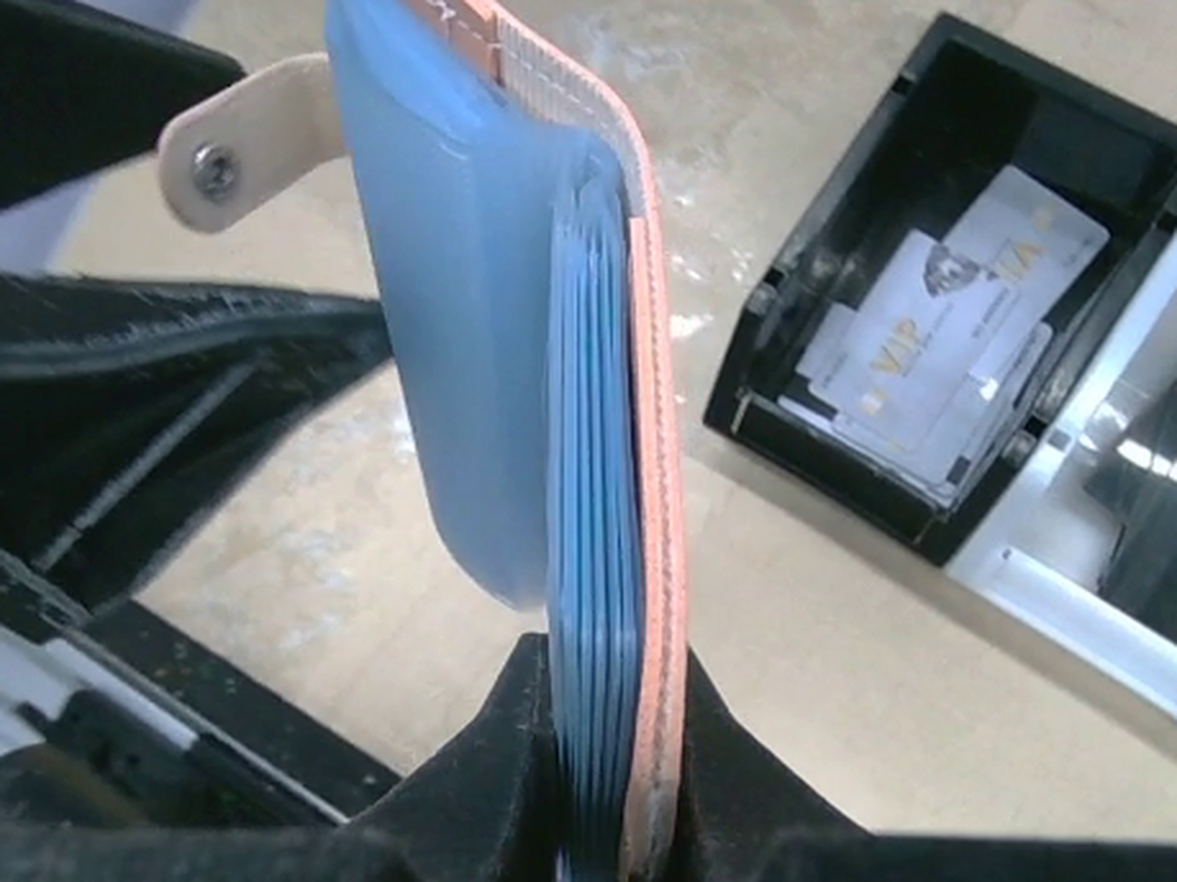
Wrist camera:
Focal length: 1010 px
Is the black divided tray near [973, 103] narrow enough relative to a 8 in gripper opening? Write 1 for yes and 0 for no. 1
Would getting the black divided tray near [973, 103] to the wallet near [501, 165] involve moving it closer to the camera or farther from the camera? Closer
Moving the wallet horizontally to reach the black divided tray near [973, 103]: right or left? Right
